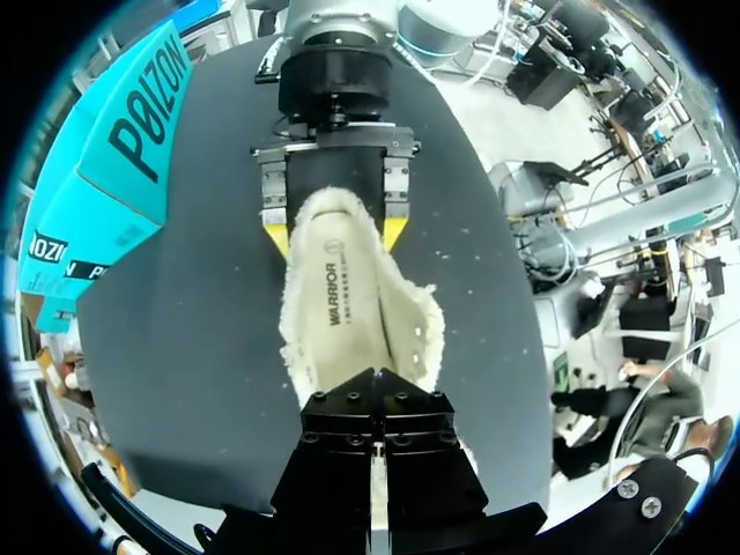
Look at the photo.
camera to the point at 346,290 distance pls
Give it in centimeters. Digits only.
20.2
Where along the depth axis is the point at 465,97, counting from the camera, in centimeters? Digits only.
124.9
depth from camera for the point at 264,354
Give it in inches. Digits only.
8.0
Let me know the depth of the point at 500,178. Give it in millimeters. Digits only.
830
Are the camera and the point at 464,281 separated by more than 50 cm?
nope
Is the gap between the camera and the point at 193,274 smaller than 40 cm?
yep
